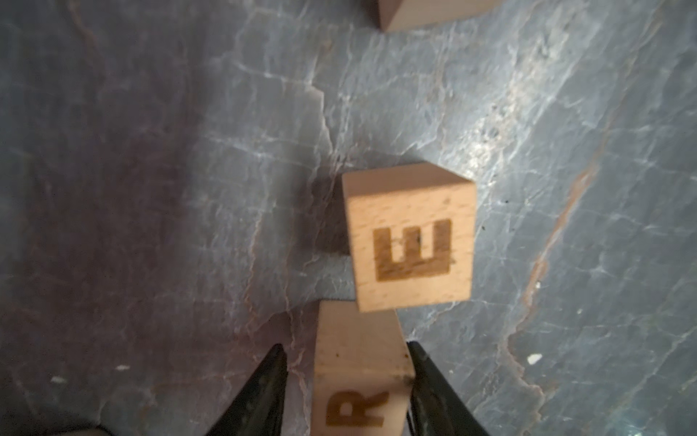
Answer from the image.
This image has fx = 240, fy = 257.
* **true distance pixel column 170, row 174 to pixel column 594, row 327:** 18.1 cm
* **distance camera to pixel column 482, row 203:** 8.8 cm
* **less depth (pixel column 170, row 174 vs pixel column 594, row 327):** Pixel column 170, row 174
* **range to pixel column 212, row 420:** 11.9 cm
* **pixel column 319, row 205 depth from viewpoint:** 8.6 cm
